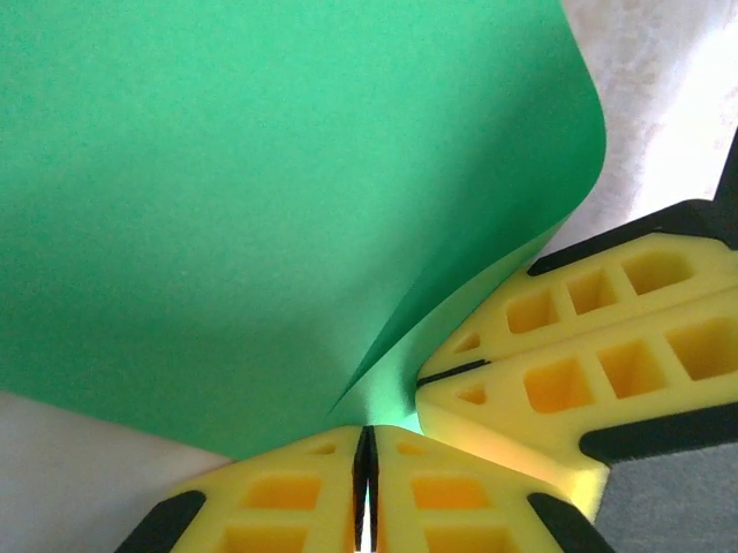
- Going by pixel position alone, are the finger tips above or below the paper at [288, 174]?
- Below
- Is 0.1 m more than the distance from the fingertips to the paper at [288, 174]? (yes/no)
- Yes
